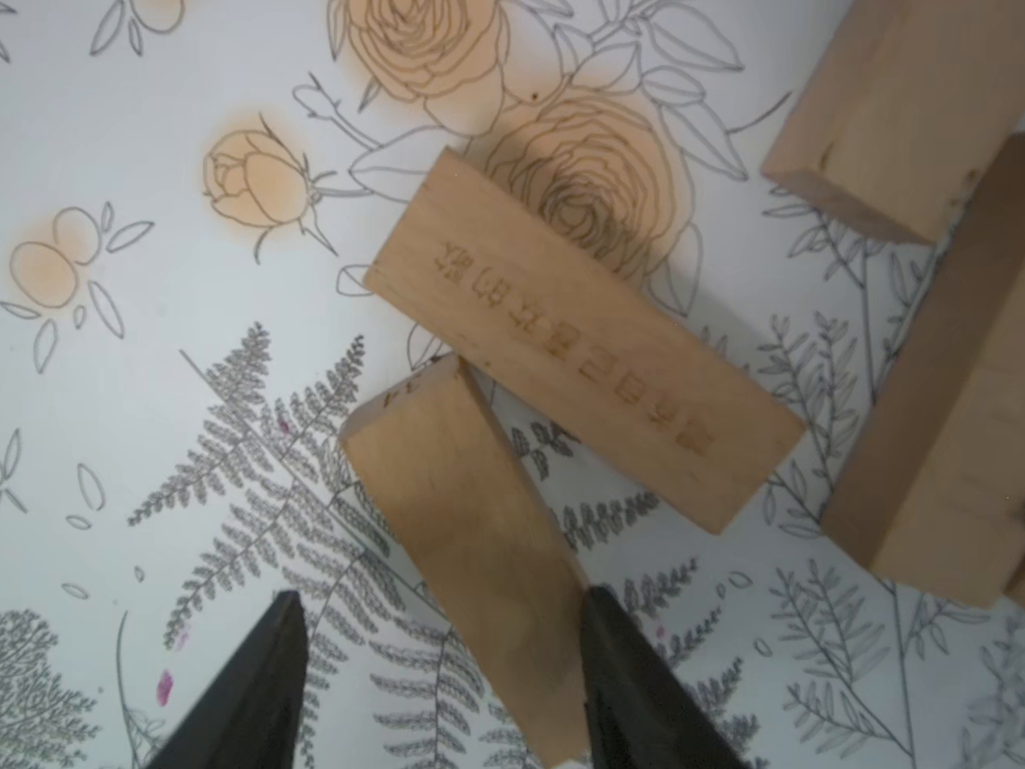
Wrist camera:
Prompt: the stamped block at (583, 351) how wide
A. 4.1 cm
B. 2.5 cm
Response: B.

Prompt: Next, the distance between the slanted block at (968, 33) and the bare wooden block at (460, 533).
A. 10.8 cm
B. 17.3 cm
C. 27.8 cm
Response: A.

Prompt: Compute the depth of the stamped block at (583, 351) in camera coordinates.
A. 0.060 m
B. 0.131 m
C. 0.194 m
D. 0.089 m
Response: D.

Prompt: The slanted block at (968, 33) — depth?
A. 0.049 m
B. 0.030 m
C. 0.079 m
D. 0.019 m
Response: C.

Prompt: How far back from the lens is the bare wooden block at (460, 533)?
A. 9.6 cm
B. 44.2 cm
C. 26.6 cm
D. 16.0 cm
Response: A.

